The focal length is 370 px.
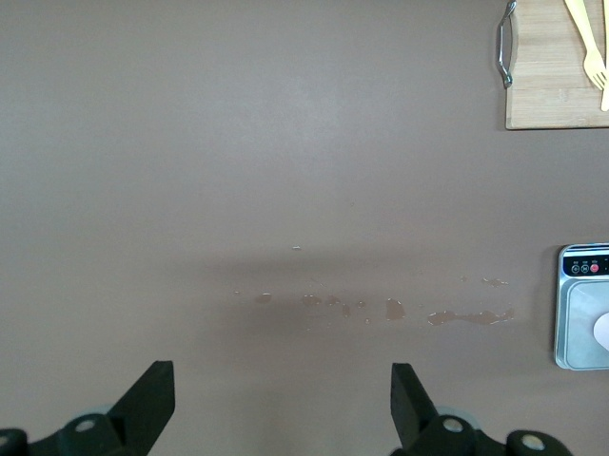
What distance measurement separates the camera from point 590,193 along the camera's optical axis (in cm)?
56.1

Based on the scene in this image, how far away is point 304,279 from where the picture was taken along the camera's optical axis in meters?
0.577

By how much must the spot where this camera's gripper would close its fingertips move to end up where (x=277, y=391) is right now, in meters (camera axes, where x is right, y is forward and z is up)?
(-0.039, 0.439, -0.201)

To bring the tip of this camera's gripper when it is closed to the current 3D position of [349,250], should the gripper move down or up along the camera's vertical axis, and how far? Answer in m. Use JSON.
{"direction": "up", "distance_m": 0.034}

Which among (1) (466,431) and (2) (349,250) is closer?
(1) (466,431)

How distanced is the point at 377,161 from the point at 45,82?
498 millimetres

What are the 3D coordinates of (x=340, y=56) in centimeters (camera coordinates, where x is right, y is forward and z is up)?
(4.7, 52.9, 25.4)

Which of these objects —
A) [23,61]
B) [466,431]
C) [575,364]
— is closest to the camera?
[466,431]

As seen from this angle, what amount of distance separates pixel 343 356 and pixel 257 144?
360 mm

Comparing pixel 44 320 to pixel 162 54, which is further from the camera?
pixel 44 320

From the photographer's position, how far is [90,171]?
0.549 meters

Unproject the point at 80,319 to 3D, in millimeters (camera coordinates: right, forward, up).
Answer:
(-362, 583, -140)

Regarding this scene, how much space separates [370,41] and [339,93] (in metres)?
0.085

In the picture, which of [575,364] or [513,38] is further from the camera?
[575,364]

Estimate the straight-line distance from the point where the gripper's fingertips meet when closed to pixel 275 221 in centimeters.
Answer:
40.8

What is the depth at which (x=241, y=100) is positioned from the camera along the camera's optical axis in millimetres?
537

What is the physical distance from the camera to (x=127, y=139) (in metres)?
0.543

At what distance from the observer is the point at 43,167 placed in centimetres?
54.8

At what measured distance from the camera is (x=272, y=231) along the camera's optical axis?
565 mm

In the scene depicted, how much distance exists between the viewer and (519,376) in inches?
23.76

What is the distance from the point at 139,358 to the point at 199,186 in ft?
0.975

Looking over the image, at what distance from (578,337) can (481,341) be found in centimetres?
13.8

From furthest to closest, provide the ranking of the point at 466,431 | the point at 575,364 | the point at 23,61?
the point at 575,364 → the point at 23,61 → the point at 466,431

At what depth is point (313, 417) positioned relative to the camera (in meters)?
0.610

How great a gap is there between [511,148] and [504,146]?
0.011m

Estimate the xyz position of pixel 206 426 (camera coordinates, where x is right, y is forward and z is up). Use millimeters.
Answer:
(-169, 611, -324)

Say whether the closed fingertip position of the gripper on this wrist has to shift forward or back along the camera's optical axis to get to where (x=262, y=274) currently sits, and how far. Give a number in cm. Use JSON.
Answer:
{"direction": "forward", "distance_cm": 41.0}
